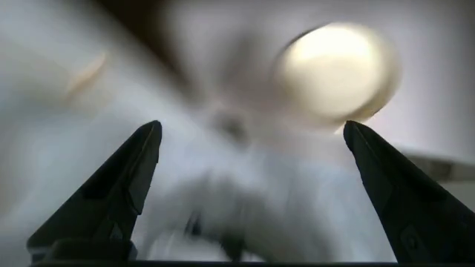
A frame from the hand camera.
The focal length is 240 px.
> With the gripper opened to 100 mm, will the small bowl fit between the fingers?
A) No B) Yes
A
> Looking at this photo, what's the depth of the small bowl?
A) 347 mm B) 590 mm
A
